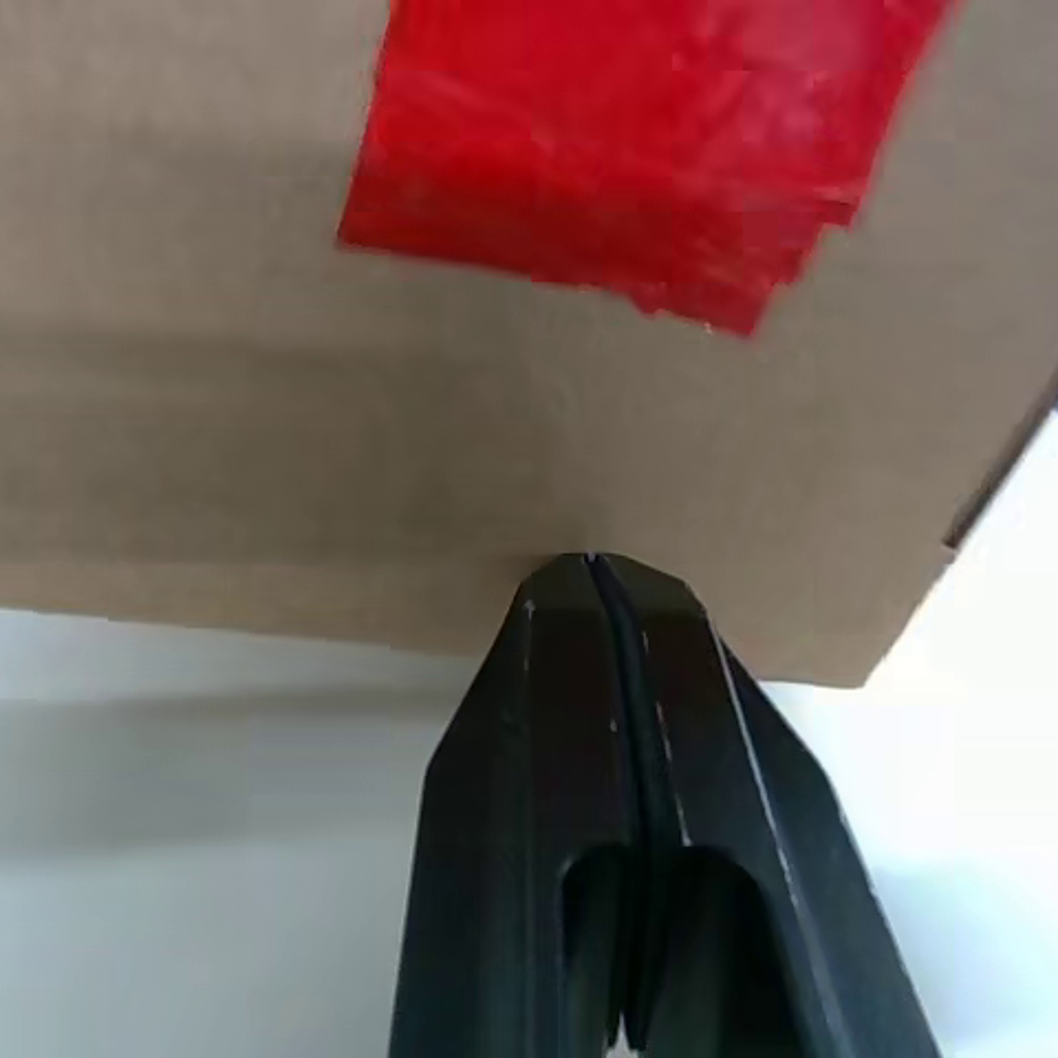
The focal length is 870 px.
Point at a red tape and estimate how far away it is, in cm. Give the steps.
Position in the image: (642, 144)
Edge pixels: (379, 62), (871, 174)
Size in pixels = √((871 − 379)² + (174 − 62)²) = 505 px
Physical size ≈ 4.1 cm
Distance from the camera = focal length × physical size / size in pixels = 870 × 4.1 / 505 = 7.1 cm
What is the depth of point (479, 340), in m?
0.077
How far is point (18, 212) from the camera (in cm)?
6.8
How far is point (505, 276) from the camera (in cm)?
7.4
